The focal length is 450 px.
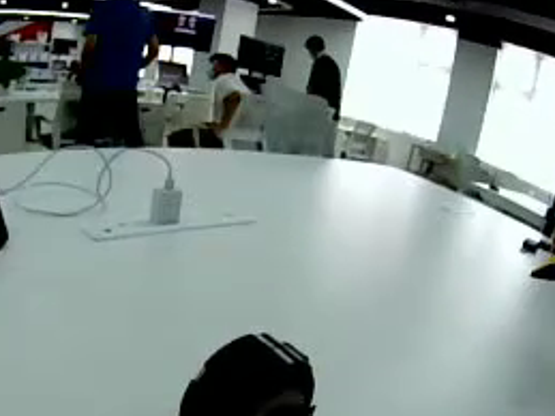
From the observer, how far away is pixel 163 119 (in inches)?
145.53

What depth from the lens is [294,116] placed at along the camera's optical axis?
197.7 centimetres

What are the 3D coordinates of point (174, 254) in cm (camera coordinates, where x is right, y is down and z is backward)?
(-13.1, 5.8, -56.9)

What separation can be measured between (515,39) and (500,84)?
0.704 meters

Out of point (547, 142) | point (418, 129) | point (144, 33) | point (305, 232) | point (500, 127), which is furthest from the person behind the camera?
point (418, 129)

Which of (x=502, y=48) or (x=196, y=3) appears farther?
(x=196, y=3)

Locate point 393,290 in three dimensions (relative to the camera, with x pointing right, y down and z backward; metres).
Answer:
(0.165, 0.110, -0.624)

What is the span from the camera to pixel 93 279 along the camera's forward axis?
0.456 meters

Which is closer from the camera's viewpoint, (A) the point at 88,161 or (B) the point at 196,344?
(B) the point at 196,344

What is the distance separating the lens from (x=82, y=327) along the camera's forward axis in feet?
1.210

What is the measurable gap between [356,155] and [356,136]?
271 mm

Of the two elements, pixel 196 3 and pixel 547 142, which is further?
pixel 196 3

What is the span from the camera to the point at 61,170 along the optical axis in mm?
879

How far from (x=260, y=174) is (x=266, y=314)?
29.74 inches

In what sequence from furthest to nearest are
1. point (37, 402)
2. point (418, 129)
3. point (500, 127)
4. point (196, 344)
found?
point (418, 129) > point (500, 127) > point (196, 344) > point (37, 402)

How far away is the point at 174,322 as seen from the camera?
1.351 feet

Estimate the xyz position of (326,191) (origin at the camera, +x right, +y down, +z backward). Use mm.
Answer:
(128, -44, -1188)

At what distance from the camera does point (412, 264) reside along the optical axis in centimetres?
76.8

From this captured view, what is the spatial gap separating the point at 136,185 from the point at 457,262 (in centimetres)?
65.0

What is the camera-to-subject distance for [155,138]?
369.9 cm

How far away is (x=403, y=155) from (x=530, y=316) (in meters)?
5.881

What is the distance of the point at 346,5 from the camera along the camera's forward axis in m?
6.265

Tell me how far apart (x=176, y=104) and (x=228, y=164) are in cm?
296.7
